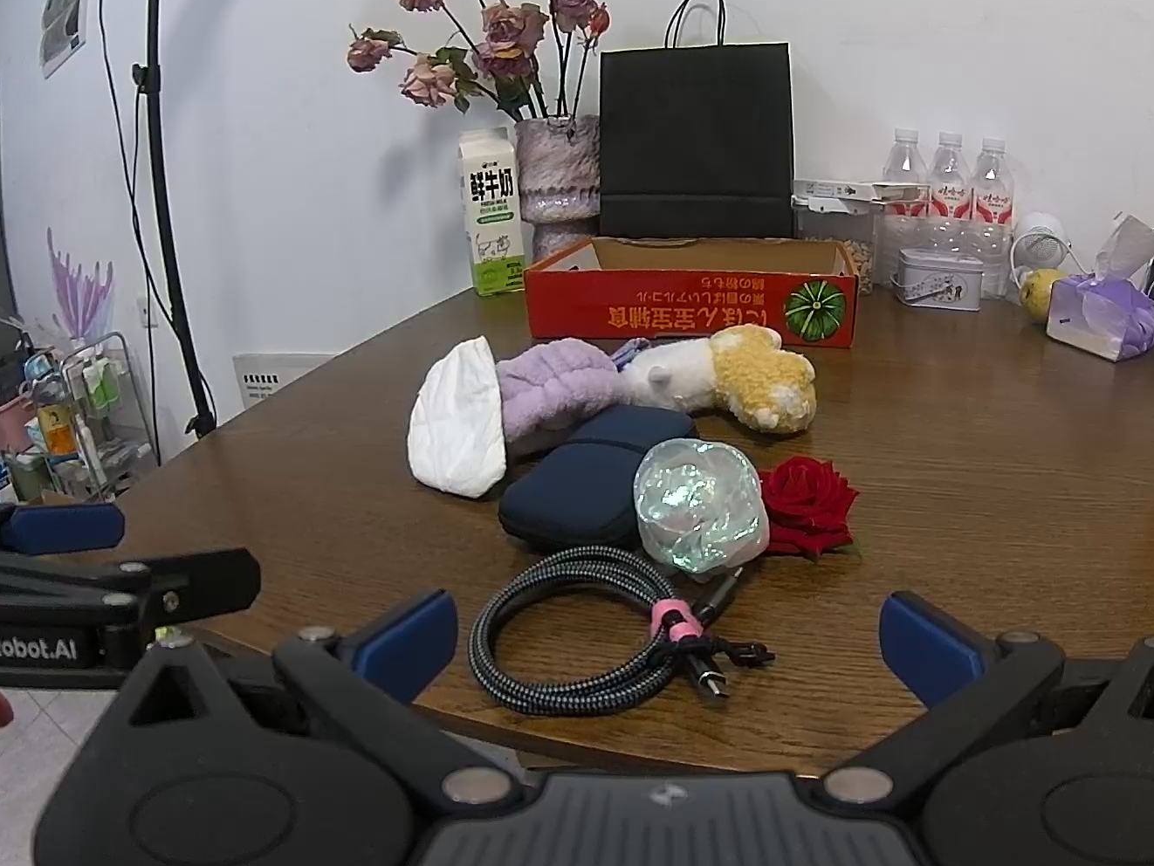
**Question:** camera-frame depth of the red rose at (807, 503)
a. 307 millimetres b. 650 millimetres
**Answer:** a.

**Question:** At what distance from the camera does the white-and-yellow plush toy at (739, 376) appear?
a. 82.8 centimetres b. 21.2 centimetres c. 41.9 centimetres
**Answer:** c.

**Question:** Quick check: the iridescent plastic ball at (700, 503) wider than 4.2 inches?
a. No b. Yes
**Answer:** a.

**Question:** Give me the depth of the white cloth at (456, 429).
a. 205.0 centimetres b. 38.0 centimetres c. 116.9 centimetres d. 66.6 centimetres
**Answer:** b.

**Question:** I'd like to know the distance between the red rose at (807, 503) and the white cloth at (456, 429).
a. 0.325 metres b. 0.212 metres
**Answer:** b.

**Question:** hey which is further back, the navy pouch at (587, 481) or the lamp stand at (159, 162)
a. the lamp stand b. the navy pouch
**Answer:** a.

